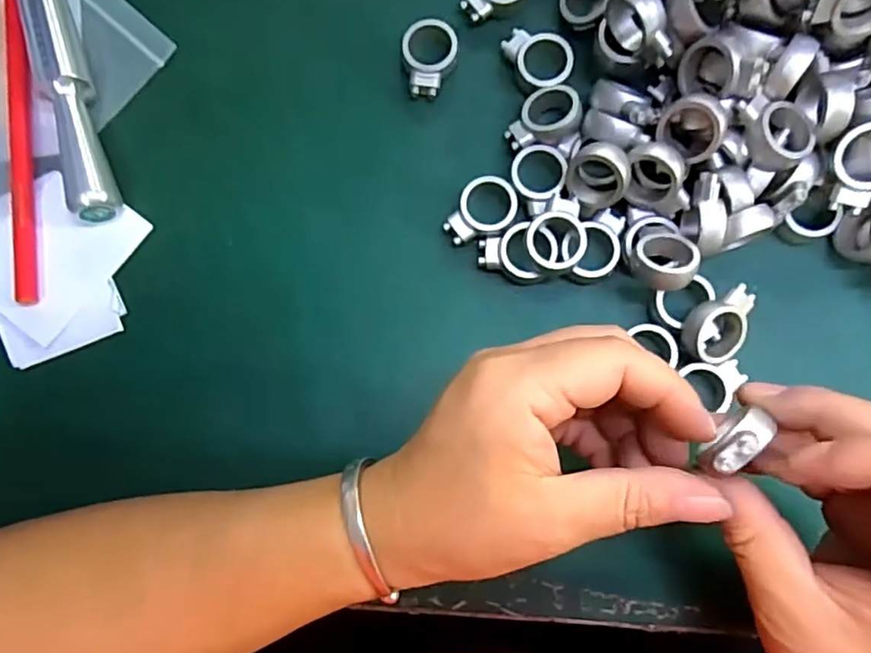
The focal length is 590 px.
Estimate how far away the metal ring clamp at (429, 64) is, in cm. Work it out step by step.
Edge pixels: (429, 17), (429, 100)
Physical size ≈ 3.8 cm
Size in the image = 100 − 17 = 83 px
Depth = focal length × physical size / size in the image = 590 × 3.8 / 83 = 27.0 cm
